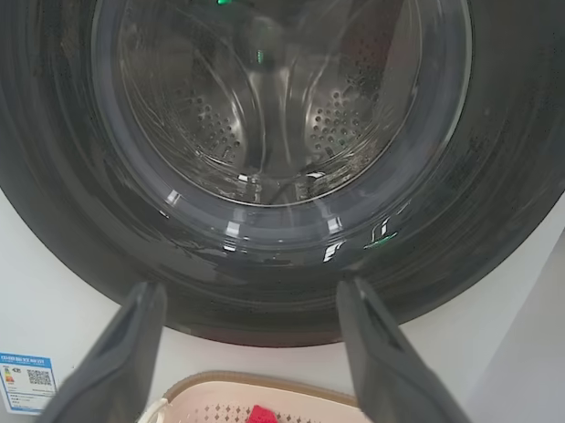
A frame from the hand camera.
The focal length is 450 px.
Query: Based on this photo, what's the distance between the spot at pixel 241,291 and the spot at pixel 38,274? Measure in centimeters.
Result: Approx. 21.0 centimetres
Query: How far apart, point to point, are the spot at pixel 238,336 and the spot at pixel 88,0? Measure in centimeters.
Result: Approx. 31.7 centimetres
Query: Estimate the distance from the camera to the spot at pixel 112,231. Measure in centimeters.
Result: Approx. 38.2 centimetres
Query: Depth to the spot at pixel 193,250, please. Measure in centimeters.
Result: Approx. 41.5 centimetres
